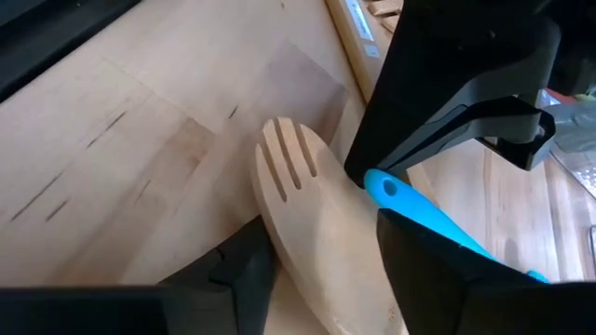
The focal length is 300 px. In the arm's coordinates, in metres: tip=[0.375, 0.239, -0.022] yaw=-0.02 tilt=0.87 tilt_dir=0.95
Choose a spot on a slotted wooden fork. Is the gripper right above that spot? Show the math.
Slotted wooden fork: pixel (312, 219)
Spot straight below the gripper: (332, 218)
Error right in the image ≈ -0.012 m
Error up in the image ≈ -0.001 m
Image right, in the arm's axes = (cos(yaw), sin(yaw)) = (cos(-0.02), sin(-0.02)) = (1.000, -0.020)
Image up, in the arm's axes = (-sin(yaw), cos(yaw)) = (0.020, 1.000)
Move = error right × image right + error up × image up = -0.012 × (1.000, -0.020) + (-0.001) × (0.020, 1.000) = (-0.012, -0.001) m
Goal = tip + move = (0.375, 0.239) + (-0.012, -0.001) = (0.363, 0.238) m
Distance to move = √((-0.012)² + (-0.001)²) = 0.012 m
Lined up (within 0.02 m)? 0.012 < 0.02, so yes
